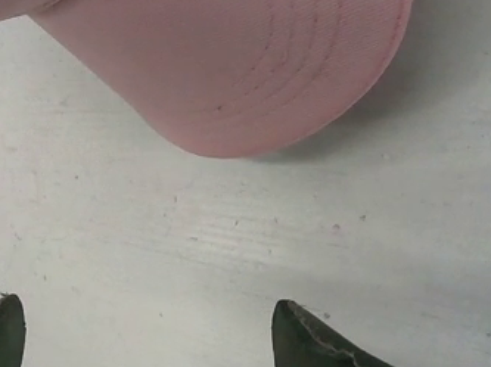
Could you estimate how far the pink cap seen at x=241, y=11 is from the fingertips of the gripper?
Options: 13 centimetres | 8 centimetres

8 centimetres

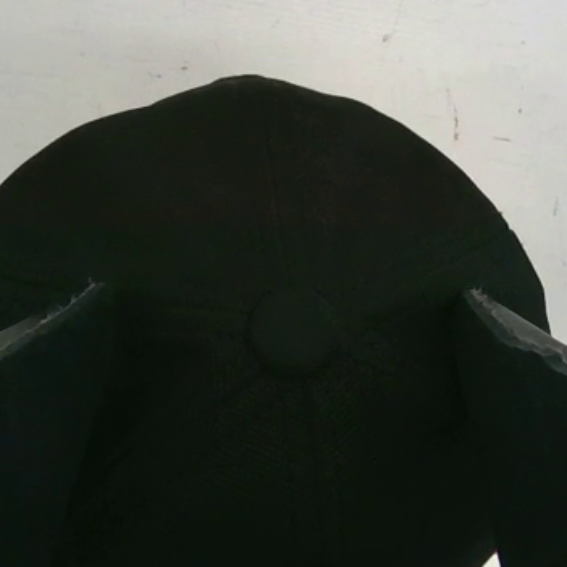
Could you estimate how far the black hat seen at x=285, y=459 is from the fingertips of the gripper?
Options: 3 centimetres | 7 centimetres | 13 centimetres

3 centimetres

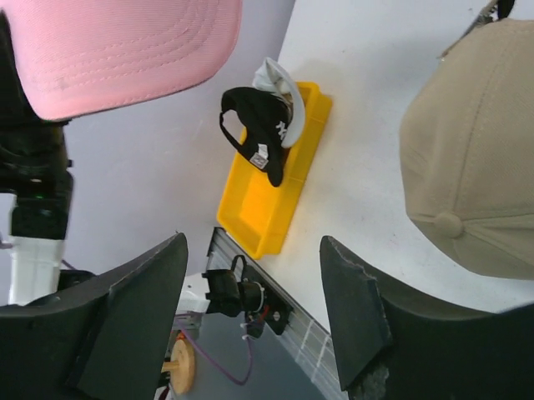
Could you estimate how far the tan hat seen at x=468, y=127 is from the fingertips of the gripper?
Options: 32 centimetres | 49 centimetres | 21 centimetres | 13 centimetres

13 centimetres

